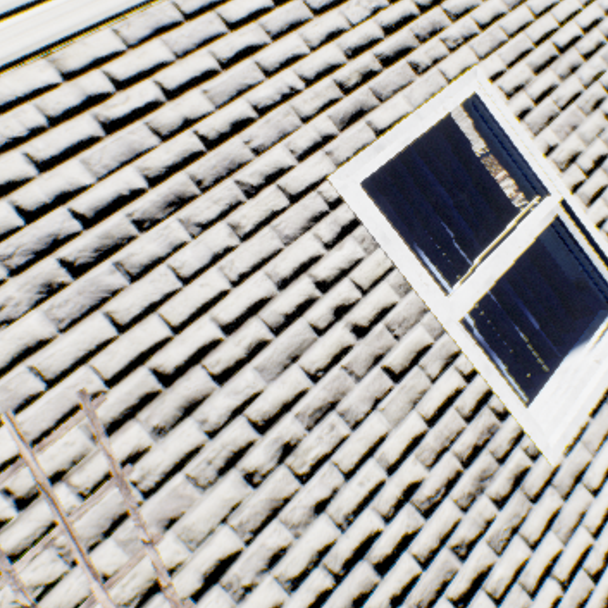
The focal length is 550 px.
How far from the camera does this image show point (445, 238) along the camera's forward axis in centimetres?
279

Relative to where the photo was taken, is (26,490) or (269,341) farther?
(269,341)

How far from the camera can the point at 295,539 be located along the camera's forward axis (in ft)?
6.84

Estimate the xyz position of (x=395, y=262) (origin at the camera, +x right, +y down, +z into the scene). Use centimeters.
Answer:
(39, -18, 228)

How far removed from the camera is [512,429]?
2.39 meters

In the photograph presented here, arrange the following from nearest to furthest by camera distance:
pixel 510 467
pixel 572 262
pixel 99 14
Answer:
pixel 99 14, pixel 510 467, pixel 572 262

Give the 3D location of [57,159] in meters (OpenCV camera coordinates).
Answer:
(-0.83, -0.51, 1.95)

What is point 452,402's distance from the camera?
2.31m

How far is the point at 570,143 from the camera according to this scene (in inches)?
105

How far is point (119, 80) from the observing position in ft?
6.65

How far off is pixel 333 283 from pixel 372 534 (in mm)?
944

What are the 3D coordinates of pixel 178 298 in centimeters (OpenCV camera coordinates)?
(-43, -3, 203)

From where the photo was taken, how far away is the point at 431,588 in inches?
87.3

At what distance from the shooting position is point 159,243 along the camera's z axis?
2.03 m

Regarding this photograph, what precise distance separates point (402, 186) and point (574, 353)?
306 cm

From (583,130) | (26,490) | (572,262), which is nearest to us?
(26,490)

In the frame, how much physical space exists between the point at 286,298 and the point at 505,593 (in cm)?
148

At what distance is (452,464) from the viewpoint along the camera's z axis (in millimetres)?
2290

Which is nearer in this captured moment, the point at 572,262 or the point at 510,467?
the point at 510,467

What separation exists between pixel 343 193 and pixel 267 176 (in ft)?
1.04

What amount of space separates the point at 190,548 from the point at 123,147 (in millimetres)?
1378

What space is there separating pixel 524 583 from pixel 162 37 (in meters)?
2.62

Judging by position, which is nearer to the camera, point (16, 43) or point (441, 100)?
point (16, 43)
